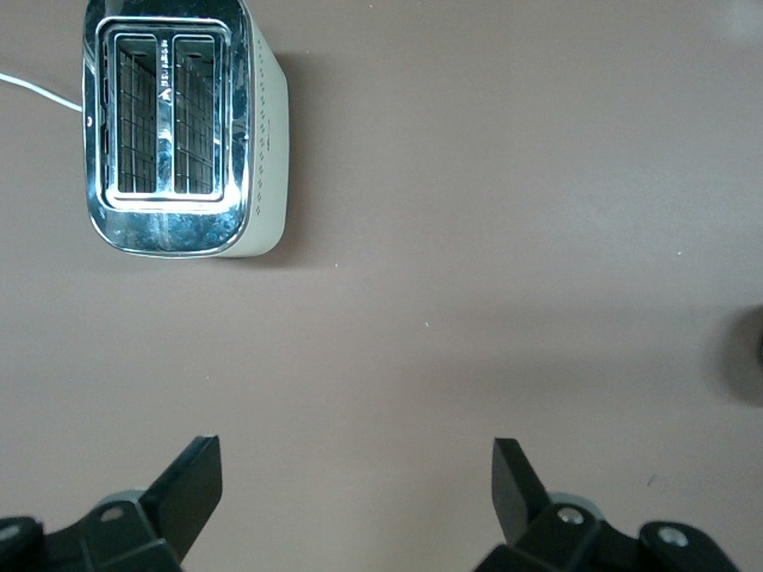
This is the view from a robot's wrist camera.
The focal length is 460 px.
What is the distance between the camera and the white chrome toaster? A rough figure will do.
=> Roughly 44 centimetres.
